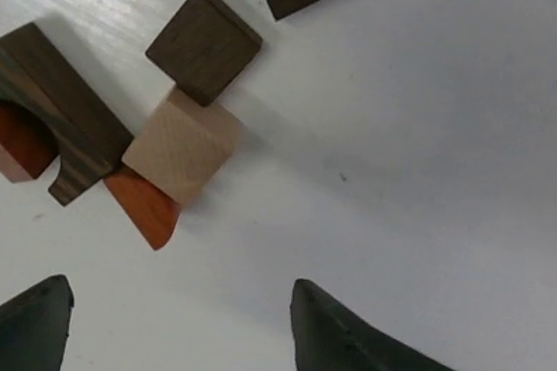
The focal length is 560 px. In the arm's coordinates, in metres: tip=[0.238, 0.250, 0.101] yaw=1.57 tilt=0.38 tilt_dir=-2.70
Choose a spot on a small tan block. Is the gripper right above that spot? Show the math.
Small tan block: at (189, 139)
Where the gripper would land: (214, 187)
Error right in the image ≈ -0.009 m
Error up in the image ≈ 0.018 m
Image right, in the arm's axes = (cos(yaw), sin(yaw)) = (cos(1.57), sin(1.57)) = (0.001, 1.000)
Image up, in the arm's axes = (-sin(yaw), cos(yaw)) = (-1.000, 0.001)
Move = error right * image right + error up * image up = -0.009 * (0.001, 1.000) + 0.018 * (-1.000, 0.001) = (-0.018, -0.009) m
Goal = tip + move = (0.238, 0.250) + (-0.018, -0.009) = (0.220, 0.241) m
Distance to move = sqrt((-0.018)^2 + (-0.009)^2) = 0.02012 m
Lined up (within 0.02 m)? 0.02012 >= 0.02, so no
